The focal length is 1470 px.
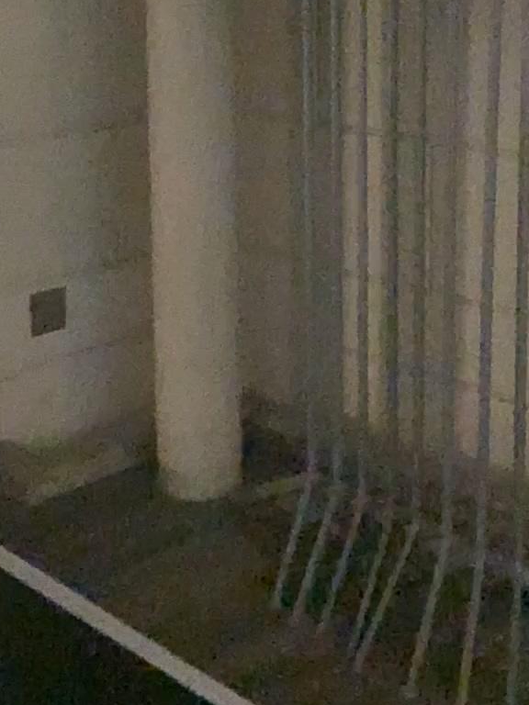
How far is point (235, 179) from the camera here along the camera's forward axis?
12.6 feet

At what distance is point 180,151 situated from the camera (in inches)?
137

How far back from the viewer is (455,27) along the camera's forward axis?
3476 millimetres

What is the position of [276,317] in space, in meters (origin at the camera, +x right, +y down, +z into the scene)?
(0.03, -0.09, 3.82)

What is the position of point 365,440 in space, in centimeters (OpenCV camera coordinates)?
(26, 22, 375)

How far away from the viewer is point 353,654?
301cm

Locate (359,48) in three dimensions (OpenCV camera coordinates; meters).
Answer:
(0.24, -0.76, 3.61)

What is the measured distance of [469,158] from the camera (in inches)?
141

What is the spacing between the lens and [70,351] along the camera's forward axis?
13.2 ft

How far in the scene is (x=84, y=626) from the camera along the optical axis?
294 cm

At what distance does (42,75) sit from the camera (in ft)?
12.4

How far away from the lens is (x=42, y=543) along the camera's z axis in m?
3.42
